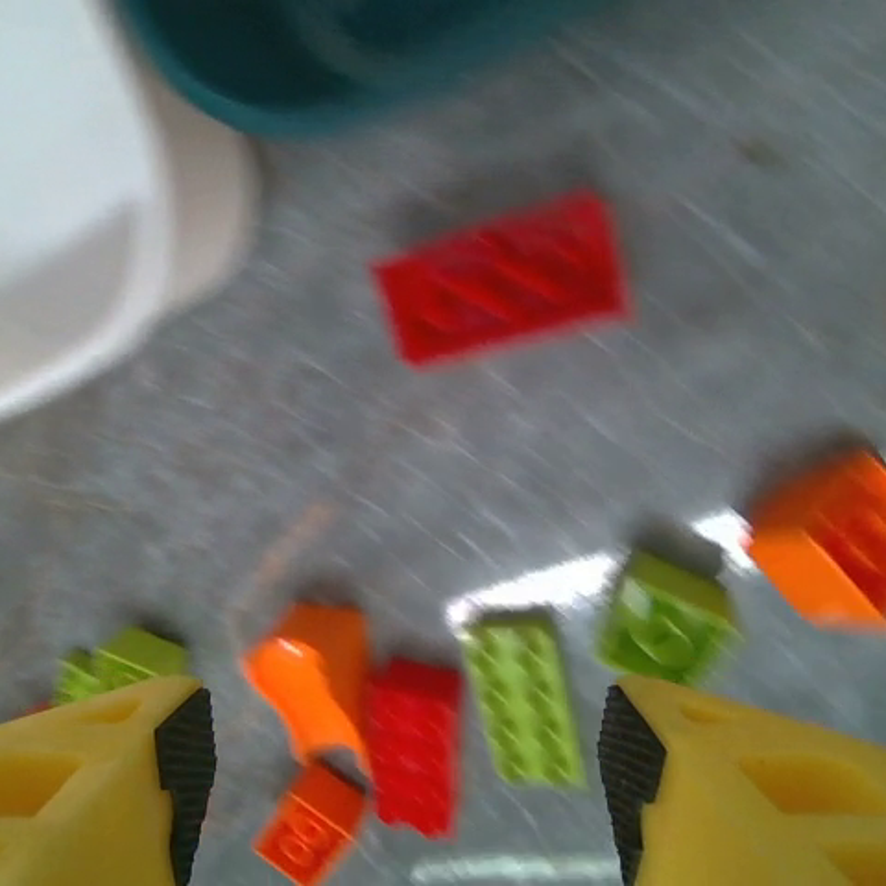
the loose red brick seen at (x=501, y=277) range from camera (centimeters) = 19.5
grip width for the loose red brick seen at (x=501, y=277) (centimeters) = 3.3
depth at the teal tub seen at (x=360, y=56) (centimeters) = 20.2
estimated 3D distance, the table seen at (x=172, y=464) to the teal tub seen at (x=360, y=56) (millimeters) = 165
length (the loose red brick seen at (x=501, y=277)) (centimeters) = 6.6
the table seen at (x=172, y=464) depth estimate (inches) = 11.2
